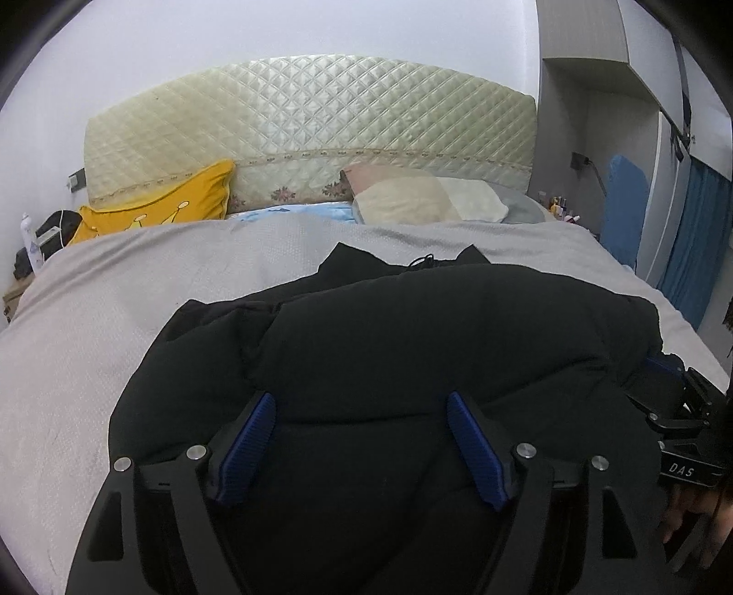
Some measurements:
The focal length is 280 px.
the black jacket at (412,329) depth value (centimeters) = 12
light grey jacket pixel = Not found
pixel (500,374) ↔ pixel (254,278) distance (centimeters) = 34
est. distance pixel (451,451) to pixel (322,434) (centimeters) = 5
